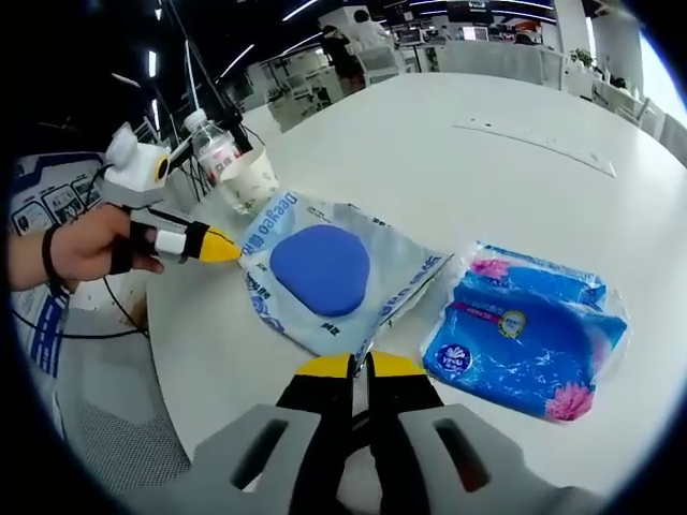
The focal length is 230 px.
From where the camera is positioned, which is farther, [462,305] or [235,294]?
[235,294]

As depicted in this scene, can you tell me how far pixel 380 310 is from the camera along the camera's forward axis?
151mm

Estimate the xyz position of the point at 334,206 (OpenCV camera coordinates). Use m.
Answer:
(-0.020, -0.046, 0.229)

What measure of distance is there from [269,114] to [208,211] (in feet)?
5.597

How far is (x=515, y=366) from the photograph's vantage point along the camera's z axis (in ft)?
0.315

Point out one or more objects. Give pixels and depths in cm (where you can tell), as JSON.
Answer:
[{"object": "table", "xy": [483, 161], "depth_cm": 22.8}, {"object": "wipe pack", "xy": [322, 268], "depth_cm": 18.7}, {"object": "pale strip", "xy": [537, 140]}]

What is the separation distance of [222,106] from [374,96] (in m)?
0.452

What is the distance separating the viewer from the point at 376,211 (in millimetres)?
226

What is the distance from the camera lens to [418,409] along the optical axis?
2.41 inches

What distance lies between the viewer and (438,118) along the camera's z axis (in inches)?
13.33

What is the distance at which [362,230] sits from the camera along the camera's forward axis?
0.651 feet

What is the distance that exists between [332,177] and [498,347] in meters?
0.273

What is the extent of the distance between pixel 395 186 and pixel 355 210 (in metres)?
0.064

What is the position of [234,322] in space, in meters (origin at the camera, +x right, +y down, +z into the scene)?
(-0.115, 0.069, 0.191)

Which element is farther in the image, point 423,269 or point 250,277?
point 250,277

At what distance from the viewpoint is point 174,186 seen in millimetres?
1239

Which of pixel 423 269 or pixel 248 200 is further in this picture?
pixel 248 200

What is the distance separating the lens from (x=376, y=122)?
1.290 ft
